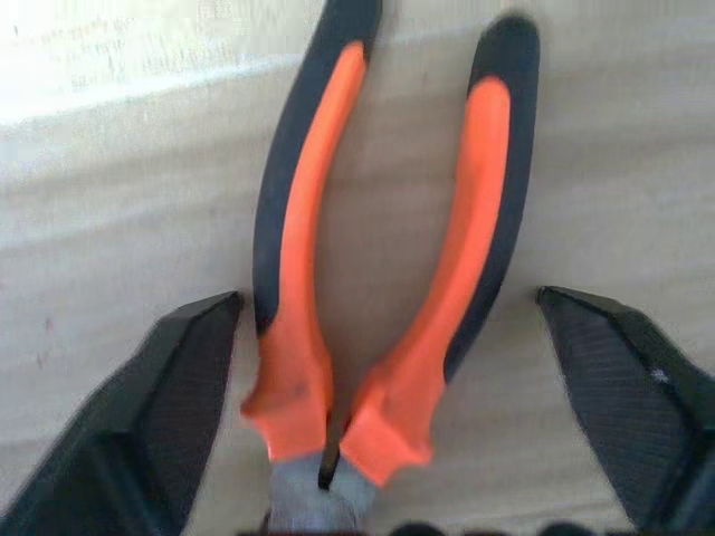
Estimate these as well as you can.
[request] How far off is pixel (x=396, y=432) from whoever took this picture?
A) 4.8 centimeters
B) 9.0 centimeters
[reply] B
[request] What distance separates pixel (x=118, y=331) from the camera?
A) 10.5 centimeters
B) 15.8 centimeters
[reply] A
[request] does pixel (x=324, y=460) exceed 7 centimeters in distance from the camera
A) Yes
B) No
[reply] A
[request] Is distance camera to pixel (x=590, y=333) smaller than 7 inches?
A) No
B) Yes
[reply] B
